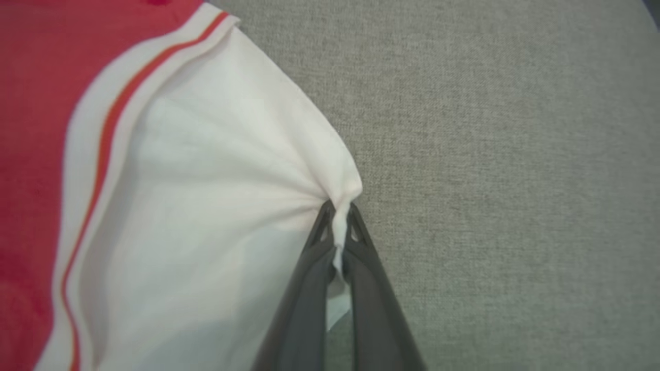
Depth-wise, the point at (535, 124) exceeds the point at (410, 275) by 2.2cm.
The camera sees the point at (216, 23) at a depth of 10.5cm.
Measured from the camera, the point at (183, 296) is 8.7cm away.
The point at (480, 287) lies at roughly 9.8cm from the camera.
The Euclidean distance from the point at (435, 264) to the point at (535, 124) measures 8.4cm.
